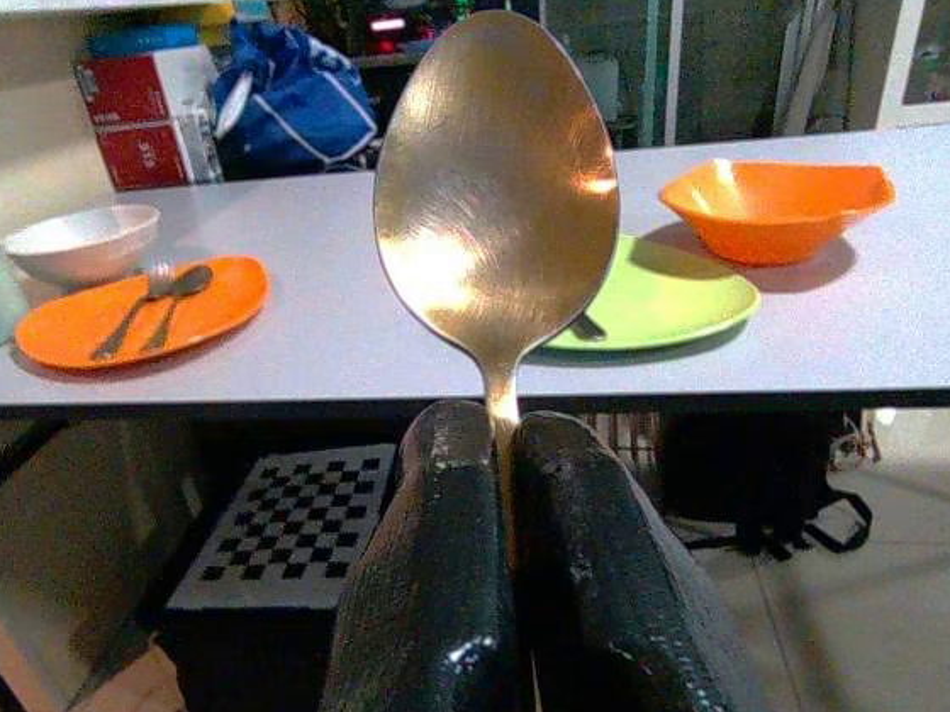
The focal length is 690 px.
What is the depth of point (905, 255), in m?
0.536
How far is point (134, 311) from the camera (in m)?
0.627
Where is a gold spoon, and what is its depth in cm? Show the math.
Pixel: (494, 202)
Endpoints: (378, 248), (581, 309)
Apparent size = √((581 − 378)² + (309 − 248)²) = 212 px
Physical size ≈ 3.7 cm
Distance = focal length × physical size ÷ apparent size = 690 × 3.7 ÷ 212 = 12.0 cm
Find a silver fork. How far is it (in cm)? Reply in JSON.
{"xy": [160, 278], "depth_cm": 65.9}
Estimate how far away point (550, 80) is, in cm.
12.1
